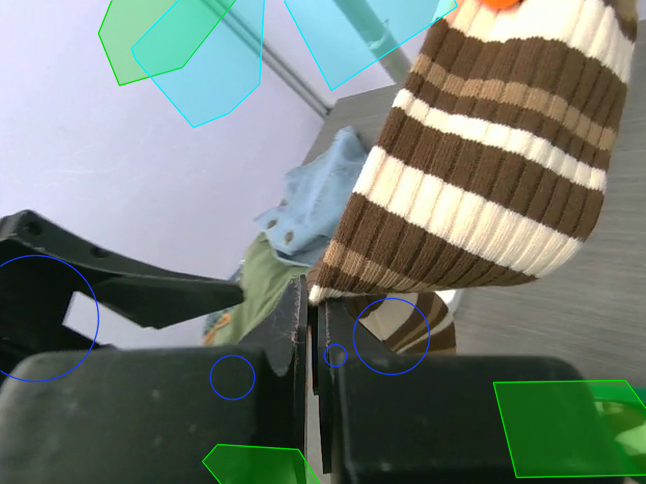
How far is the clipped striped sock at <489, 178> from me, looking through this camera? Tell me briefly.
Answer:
Maybe 11.0 cm.
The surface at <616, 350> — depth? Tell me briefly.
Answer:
It's roughly 35.0 cm from the lens.
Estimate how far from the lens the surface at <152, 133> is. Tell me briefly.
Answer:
80.0 cm.
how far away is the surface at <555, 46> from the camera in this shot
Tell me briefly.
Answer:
Roughly 10.6 cm.
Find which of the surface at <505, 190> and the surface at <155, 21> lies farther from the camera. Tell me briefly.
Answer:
The surface at <155, 21>, by depth.
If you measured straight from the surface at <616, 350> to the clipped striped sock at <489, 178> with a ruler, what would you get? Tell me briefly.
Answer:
~33.9 cm
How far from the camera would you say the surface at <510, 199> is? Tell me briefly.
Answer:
Approximately 11.0 cm.
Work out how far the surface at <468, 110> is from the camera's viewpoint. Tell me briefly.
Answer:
Roughly 11.3 cm.
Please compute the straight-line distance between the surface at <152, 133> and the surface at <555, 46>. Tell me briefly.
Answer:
Close to 81.7 cm.
